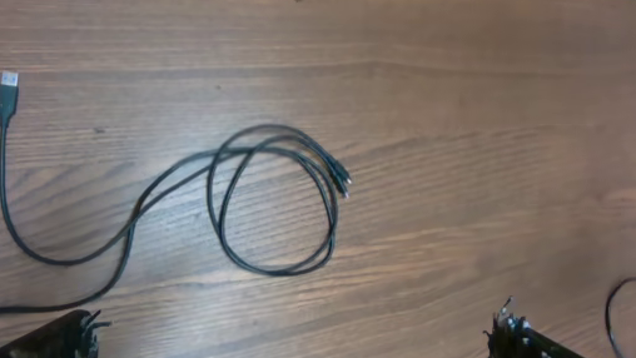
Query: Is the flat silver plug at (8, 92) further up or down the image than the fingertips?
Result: up
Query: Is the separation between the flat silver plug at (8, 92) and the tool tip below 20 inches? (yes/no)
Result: yes
